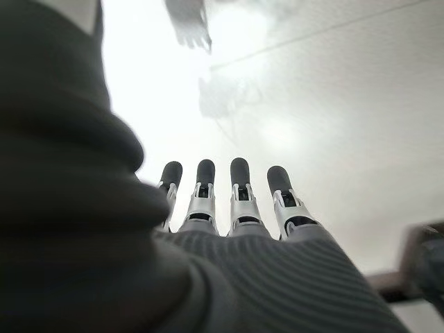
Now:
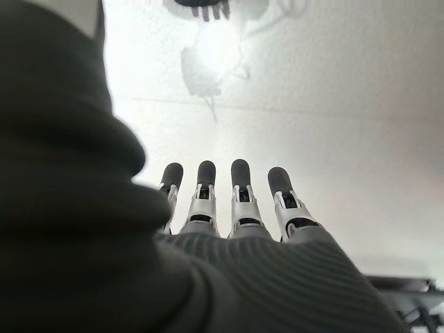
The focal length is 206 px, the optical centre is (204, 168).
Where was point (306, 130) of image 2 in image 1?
[384, 34]
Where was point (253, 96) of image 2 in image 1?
[308, 16]
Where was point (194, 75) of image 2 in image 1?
[238, 22]
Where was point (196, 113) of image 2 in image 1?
[249, 64]
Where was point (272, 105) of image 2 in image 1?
[334, 18]
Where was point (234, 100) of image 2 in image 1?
[287, 31]
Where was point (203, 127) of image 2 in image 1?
[260, 77]
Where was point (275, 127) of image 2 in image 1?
[344, 44]
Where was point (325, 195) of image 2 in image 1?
[431, 112]
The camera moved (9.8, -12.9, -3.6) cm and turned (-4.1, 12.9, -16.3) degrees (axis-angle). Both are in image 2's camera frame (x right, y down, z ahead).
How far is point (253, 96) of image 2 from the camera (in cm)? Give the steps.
Match in image 1: (308, 16)
Lens distortion: small
Without the rotation = (308, 16) rotated by (4.1, -12.9, 16.3) degrees = (296, 37)
Disparity in y = 37 - 96 = -59 px
Pixels from centre = 37 - 168 = -131 px
Depth = (focal length · move down - pixels from centre · move ahead) / disparity = (206 · (-12.9) - (-131) · (-3.6)) / (-59) = (-2657.4 - 471.6) / (-59) = -3129 / (-59) = 53.0 cm
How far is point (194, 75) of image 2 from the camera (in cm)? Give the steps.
Match in image 1: (238, 22)
Lens distortion: small
Without the rotation = (238, 22) rotated by (4.1, -12.9, 16.3) degrees = (235, 14)
Disparity in y = 14 - 75 = -61 px
Pixels from centre = 14 - 168 = -154 px
Depth = (focal length · move down - pixels from centre · move ahead) / disparity = (206 · (-12.9) - (-154) · (-3.6)) / (-61) = (-2657.4 - 554.4) / (-61) = -3211.8 / (-61) = 52.7 cm
